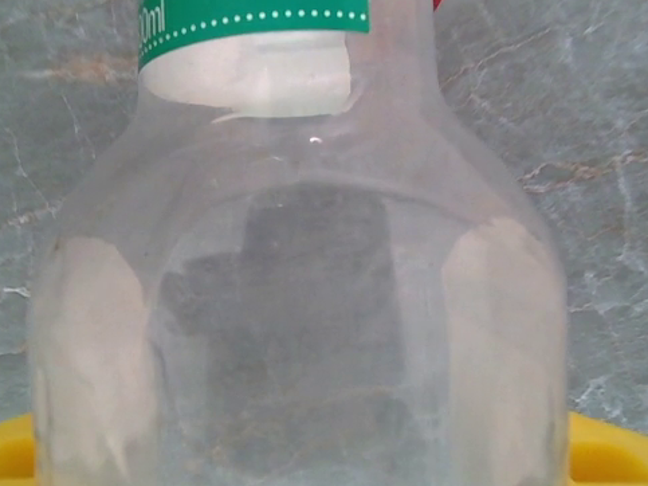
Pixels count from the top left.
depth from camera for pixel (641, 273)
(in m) Approx. 0.226 m
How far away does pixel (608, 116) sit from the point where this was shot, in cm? Approx. 23.1 cm
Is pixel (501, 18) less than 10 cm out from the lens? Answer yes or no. No
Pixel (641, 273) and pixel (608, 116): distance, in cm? Approx. 6.9 cm
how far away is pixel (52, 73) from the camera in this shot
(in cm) Approx. 18.7 cm
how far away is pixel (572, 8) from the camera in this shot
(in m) Approx. 0.233 m
